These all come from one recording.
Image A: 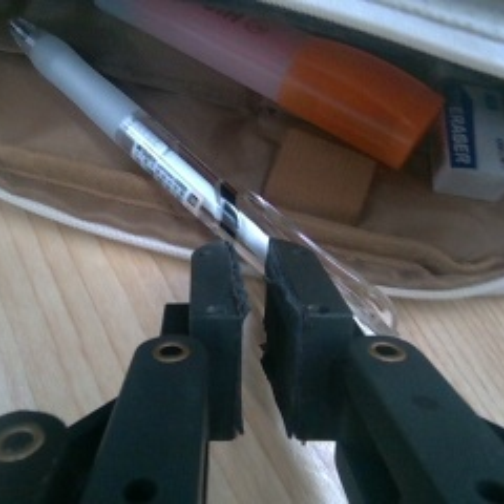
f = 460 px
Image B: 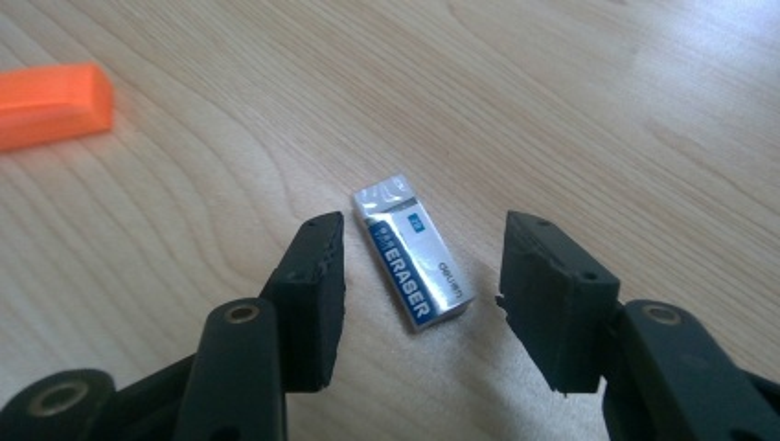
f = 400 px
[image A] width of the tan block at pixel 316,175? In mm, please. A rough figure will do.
I'd estimate 27 mm.
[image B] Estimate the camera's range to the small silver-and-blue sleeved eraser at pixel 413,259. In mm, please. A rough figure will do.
Maybe 111 mm.
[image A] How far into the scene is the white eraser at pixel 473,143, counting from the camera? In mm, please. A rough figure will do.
122 mm.
